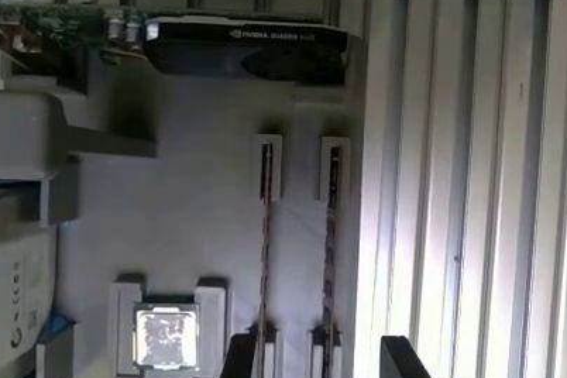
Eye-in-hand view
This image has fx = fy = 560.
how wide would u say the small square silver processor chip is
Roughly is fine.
roughly 4cm
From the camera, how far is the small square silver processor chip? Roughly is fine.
roughly 31cm
